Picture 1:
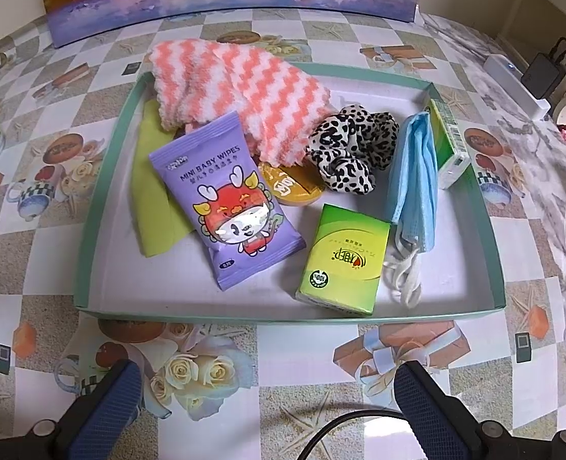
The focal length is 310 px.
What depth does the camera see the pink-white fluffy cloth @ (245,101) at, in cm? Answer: 19.7 cm.
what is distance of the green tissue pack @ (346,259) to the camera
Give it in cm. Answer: 18.9 cm.
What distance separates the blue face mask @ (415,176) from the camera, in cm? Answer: 18.9 cm.
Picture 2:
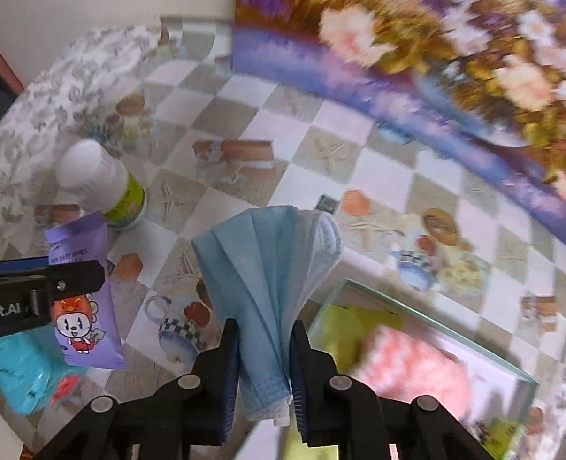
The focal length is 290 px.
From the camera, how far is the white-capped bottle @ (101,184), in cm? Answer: 20.0 cm.
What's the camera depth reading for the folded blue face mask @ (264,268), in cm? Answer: 11.9 cm.
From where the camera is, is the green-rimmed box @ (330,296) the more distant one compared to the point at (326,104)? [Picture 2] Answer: No.
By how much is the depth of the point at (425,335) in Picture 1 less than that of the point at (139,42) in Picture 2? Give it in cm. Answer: 21.5 cm.
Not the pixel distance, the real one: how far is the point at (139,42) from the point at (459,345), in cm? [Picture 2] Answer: 67.7 cm.
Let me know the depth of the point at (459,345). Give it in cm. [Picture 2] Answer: 24.5 cm.
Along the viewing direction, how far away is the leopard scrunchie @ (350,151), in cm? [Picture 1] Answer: 22.6 cm.
